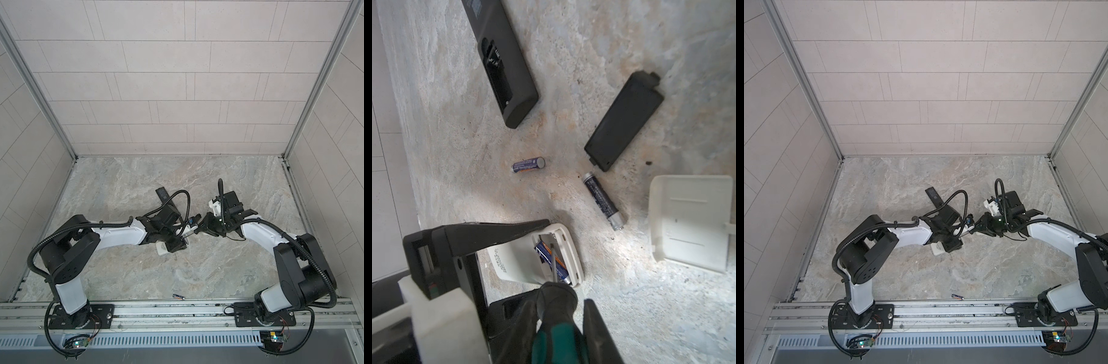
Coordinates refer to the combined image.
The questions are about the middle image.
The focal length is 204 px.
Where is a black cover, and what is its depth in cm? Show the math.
Position in the image: (623, 121)
Endpoints: (609, 108), (640, 129)
Apparent span = sqrt((640 - 609)^2 + (129 - 108)^2) = 37 px
Physical span: about 2.4 cm
Depth = focal length * physical span / apparent span = 204 * 2.4 / 37 = 13.2 cm
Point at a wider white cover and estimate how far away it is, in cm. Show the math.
Position in the image: (690, 221)
Endpoints: (694, 266), (695, 175)
Apparent span = sqrt((695 - 694)^2 + (266 - 175)^2) = 91 px
Physical span: about 4.8 cm
Depth = focal length * physical span / apparent span = 204 * 4.8 / 91 = 10.8 cm
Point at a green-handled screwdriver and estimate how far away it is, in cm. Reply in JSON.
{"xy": [554, 334], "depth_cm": 6.8}
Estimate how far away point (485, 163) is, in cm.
26.5
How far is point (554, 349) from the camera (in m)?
0.06
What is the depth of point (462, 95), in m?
0.27
